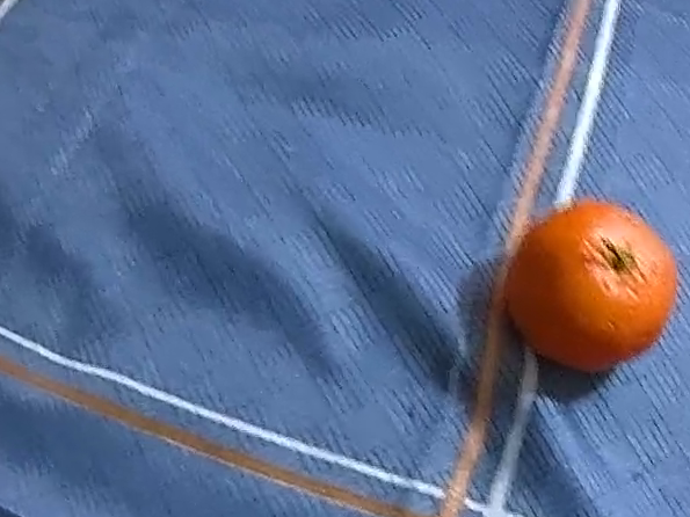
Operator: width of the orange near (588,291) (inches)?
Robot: 1.5 inches
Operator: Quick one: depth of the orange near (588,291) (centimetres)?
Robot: 15.2 centimetres
